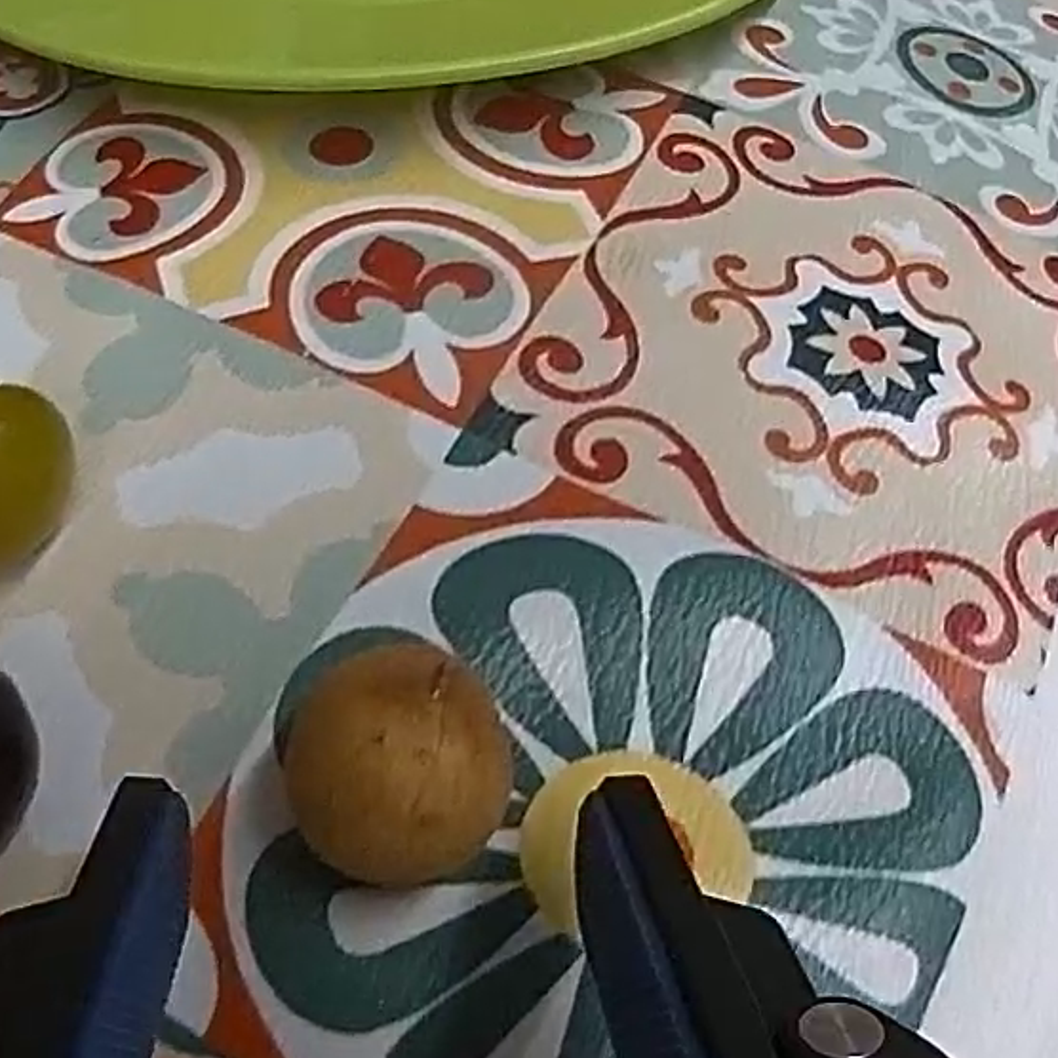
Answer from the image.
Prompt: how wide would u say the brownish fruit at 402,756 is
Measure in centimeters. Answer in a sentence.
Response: The true width of the brownish fruit at 402,756 is 2.5 cm.

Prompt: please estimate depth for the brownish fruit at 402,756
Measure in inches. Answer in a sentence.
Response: In camera coordinates, the brownish fruit at 402,756 has a depth of 4.8 in.

